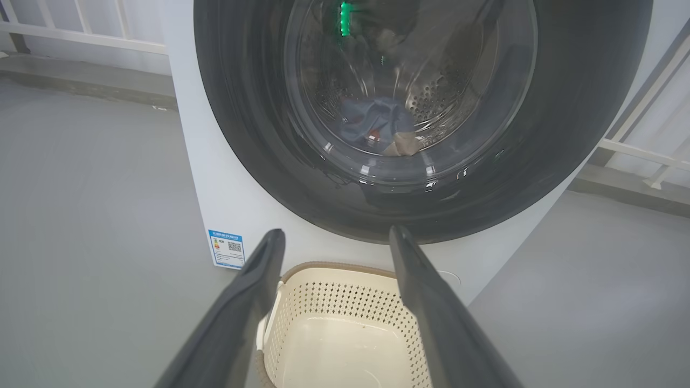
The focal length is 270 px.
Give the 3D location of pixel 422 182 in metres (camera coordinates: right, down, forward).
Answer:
(0.117, -0.006, 0.390)

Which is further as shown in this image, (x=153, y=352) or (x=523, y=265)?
(x=523, y=265)

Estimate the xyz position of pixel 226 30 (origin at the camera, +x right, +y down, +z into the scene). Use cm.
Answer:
(-12.4, -16.5, 27.1)

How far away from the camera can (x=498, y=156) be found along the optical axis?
0.327 meters

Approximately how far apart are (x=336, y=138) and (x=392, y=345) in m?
0.401

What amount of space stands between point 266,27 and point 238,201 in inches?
10.33

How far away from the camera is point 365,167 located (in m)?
0.405

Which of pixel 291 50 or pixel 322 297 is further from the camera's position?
pixel 322 297

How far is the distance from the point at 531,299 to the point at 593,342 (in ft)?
0.454

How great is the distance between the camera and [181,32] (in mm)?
296

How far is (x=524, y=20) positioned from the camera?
0.266m

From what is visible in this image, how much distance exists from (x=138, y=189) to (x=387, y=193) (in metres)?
0.686

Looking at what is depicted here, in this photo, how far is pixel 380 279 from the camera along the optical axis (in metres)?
0.471

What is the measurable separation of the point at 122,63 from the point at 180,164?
686mm

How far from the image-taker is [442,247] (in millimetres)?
460

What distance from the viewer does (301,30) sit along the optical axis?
29.8cm

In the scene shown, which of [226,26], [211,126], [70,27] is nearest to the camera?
[226,26]

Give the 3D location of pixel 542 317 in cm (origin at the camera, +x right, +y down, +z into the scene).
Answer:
(45.2, 29.8, 58.1)

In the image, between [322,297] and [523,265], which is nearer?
[322,297]

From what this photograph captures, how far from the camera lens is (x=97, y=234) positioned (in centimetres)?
57.3

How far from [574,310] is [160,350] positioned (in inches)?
34.89

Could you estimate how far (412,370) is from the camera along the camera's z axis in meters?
0.456

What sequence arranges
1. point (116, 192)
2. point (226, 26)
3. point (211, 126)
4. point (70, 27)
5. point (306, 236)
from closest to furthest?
point (226, 26)
point (211, 126)
point (306, 236)
point (116, 192)
point (70, 27)
